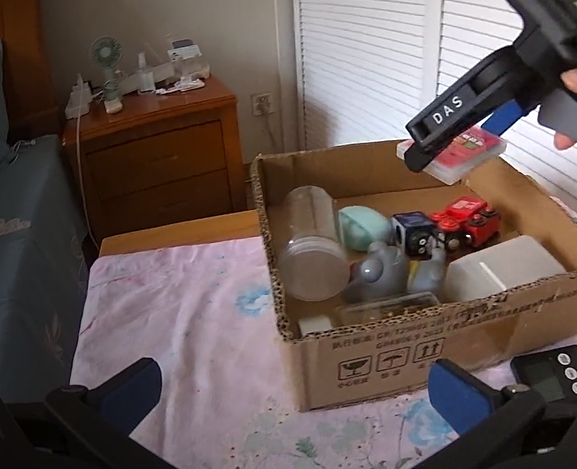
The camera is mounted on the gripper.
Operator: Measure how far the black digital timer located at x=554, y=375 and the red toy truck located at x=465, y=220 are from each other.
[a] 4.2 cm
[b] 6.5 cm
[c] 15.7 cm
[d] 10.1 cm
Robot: c
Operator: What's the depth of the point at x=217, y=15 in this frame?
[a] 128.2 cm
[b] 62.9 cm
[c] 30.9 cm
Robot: a
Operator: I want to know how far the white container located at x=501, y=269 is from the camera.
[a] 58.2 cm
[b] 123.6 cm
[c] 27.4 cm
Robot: c
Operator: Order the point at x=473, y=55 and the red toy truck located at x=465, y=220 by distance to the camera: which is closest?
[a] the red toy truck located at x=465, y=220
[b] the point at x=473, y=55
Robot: a
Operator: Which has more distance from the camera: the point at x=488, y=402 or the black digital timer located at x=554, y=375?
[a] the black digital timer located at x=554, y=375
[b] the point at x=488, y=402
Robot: a
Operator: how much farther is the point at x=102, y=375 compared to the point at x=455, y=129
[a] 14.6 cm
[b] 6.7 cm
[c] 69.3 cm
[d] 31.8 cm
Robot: b
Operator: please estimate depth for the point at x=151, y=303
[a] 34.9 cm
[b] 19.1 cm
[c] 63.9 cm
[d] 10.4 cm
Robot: a
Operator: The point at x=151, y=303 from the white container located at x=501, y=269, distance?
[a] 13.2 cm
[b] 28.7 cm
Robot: b
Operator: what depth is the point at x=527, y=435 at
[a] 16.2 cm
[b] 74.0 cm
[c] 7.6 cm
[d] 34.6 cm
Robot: c
